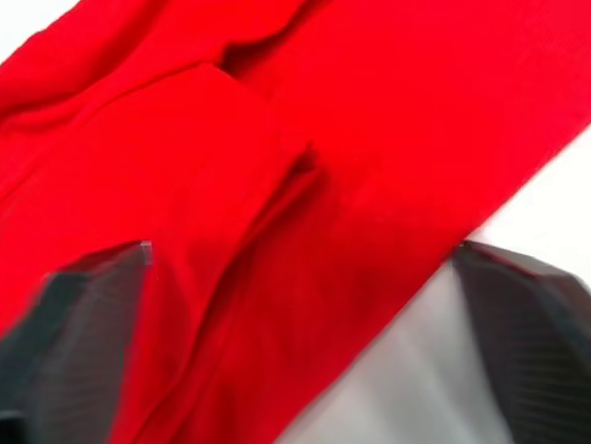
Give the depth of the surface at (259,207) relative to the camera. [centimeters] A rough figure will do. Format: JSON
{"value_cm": 11}

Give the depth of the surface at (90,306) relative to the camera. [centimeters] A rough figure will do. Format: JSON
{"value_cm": 7}

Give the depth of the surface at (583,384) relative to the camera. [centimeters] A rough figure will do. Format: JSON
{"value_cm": 7}

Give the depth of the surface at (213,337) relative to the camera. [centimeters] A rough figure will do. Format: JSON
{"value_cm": 11}

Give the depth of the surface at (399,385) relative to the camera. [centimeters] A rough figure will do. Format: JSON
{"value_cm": 10}

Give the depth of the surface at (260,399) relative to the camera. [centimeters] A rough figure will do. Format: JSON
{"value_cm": 11}

